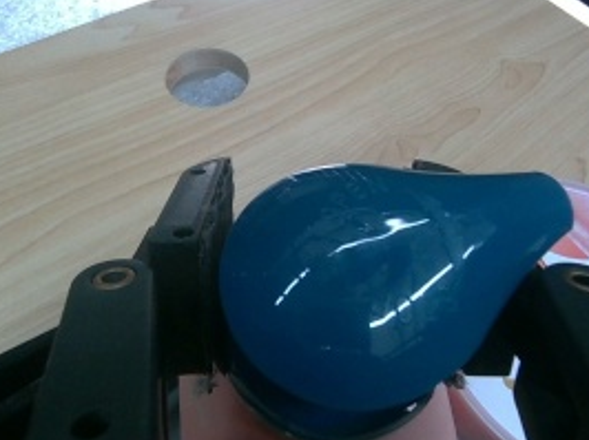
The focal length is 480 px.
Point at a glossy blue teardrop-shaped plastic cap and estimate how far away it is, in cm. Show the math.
Location: (379, 257)
Edges: (220, 288), (514, 288)
Size in the image = 514 − 220 = 294 px
Actual size ≈ 4.7 cm
Distance from the camera = focal length × actual size ÷ size in the image = 480 × 4.7 ÷ 294 = 7.7 cm
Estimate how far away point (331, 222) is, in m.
0.077
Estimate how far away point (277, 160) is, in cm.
25.7
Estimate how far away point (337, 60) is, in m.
0.302
